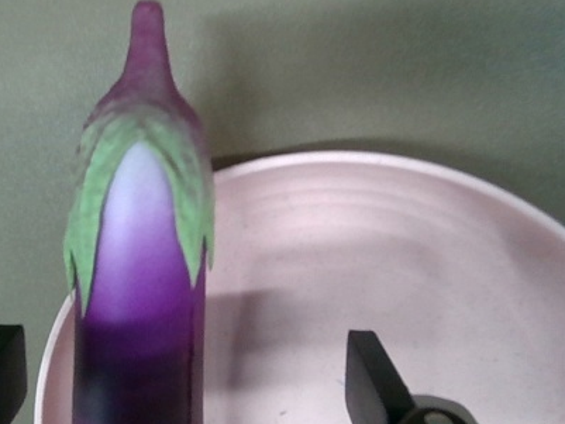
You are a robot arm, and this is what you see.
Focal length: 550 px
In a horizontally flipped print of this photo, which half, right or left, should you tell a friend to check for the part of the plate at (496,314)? left
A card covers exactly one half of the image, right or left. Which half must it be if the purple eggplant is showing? right
